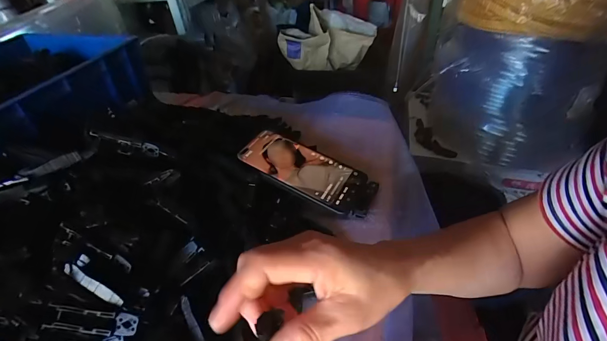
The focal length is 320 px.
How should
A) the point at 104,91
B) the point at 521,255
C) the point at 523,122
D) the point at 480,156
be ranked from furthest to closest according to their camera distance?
the point at 480,156 > the point at 523,122 > the point at 104,91 > the point at 521,255

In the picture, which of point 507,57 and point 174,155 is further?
point 507,57

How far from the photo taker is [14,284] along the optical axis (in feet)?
0.769

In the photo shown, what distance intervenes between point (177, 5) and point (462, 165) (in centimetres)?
88.4

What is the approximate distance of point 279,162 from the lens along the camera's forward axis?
1.358 feet

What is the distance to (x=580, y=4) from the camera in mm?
549

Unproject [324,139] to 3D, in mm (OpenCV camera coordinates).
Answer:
(33, -49, 495)

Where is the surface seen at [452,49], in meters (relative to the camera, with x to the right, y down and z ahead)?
(0.398, -0.324, 0.847)

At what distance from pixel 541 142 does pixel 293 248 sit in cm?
79.4

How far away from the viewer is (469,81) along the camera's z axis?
30.42 inches

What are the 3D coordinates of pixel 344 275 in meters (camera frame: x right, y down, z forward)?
(0.024, 0.064, 0.192)

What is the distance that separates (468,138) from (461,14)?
0.357 m

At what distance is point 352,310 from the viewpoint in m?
0.192

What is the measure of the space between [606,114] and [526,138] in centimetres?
15.0

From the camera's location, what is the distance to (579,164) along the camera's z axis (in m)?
0.256

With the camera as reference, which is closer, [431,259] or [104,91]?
[431,259]

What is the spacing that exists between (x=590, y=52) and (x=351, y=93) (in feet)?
1.589

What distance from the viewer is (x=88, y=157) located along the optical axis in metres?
0.299

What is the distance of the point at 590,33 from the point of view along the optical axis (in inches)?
22.66

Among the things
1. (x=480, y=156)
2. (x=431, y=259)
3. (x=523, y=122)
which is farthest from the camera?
(x=480, y=156)

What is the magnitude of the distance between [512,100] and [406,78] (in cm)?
48.4

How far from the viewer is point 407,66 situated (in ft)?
3.793

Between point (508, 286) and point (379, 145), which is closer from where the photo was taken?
point (508, 286)
